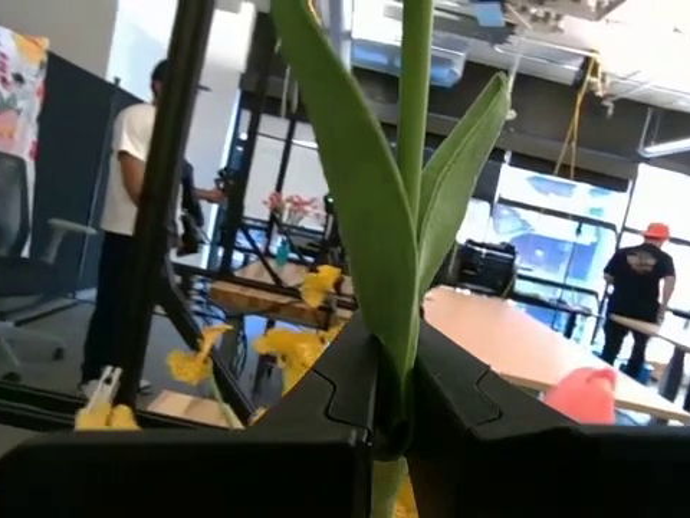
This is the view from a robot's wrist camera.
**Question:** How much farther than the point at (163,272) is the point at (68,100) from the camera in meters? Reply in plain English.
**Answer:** Around 2.42 meters deeper.

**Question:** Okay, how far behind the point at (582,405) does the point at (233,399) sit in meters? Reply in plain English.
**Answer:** Close to 0.42 meters.

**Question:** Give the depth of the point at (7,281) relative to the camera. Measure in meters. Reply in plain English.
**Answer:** About 2.52 meters.

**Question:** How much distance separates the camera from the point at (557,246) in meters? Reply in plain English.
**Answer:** 4.55 meters.

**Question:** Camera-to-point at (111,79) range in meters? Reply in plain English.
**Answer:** Close to 3.32 meters.

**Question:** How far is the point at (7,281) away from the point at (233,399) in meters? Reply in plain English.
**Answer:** Looks like 2.55 meters.

